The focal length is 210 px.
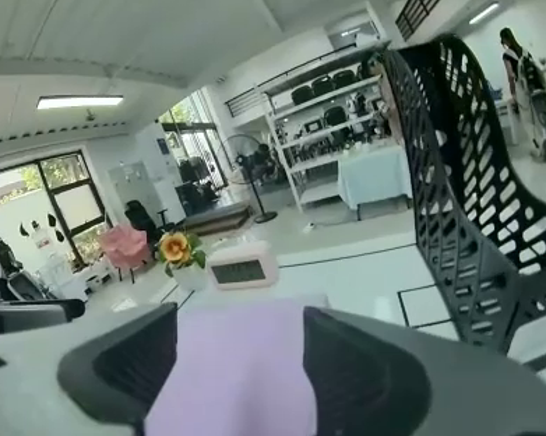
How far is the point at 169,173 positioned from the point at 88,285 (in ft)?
10.750

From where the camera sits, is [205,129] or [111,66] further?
[205,129]

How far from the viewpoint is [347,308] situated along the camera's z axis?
28.7 centimetres

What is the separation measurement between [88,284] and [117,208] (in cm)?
148.7

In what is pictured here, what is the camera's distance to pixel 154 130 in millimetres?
4623

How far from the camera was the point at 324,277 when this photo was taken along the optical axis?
0.367 metres

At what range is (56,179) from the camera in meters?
2.574

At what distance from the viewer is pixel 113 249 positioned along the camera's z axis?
2.663 metres

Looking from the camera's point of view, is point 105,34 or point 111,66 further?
point 111,66

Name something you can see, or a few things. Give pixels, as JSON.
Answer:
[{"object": "file holder", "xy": [486, 204]}, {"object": "folder", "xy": [231, 408]}]

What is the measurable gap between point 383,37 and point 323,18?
2.954 feet

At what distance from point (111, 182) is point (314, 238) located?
358.7cm

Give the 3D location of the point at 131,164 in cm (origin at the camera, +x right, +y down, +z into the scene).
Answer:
(-283.0, -108.4, 359.2)

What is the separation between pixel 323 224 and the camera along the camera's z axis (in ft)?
8.277

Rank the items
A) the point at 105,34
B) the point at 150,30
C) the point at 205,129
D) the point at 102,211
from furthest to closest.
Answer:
1. the point at 205,129
2. the point at 102,211
3. the point at 150,30
4. the point at 105,34

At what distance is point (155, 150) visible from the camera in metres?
4.596

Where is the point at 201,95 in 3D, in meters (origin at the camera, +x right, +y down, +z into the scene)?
(-2.287, -4.108, 6.116)

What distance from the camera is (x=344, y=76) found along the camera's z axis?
234.5 cm
